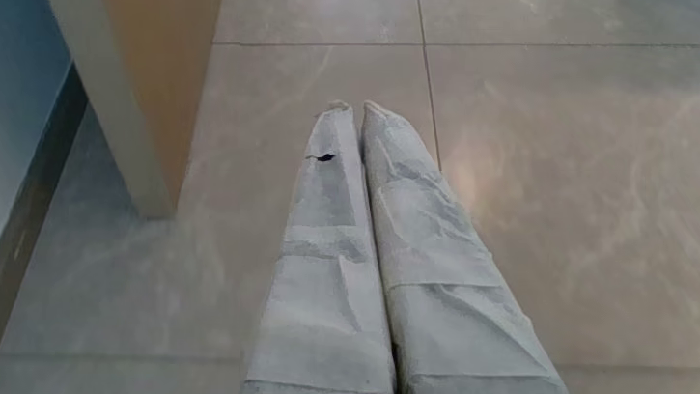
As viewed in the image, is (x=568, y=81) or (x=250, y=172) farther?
(x=568, y=81)

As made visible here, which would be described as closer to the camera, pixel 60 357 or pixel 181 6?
pixel 60 357

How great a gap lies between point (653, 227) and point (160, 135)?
71.4 cm

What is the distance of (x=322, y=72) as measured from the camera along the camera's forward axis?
3.733 ft

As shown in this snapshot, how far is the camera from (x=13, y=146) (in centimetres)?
85.2

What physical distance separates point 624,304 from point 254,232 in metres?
0.513

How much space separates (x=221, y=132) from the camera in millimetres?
1042

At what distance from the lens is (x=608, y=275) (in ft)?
2.950

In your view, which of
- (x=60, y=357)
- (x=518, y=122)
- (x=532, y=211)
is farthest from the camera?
(x=518, y=122)

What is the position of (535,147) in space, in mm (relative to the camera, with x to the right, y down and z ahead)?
(296, -81, 1041)

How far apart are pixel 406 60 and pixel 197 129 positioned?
404 mm

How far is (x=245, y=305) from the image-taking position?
2.793ft

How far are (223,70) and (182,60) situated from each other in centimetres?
19.3

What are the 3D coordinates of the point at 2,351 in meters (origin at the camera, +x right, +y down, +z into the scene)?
(-0.453, 0.202, 0.800)

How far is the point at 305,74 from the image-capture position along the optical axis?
1.133 meters

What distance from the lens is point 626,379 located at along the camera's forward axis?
811mm

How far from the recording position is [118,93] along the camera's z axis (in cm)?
71.8

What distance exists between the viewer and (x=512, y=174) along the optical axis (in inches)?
39.58

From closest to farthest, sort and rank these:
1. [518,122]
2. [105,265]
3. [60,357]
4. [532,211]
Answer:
[60,357] < [105,265] < [532,211] < [518,122]

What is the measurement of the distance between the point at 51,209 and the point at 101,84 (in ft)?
1.064

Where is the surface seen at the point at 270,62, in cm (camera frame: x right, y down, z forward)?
(-14.9, -24.9, 115.0)

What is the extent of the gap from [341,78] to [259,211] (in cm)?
31.9

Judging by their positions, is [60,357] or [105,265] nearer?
[60,357]
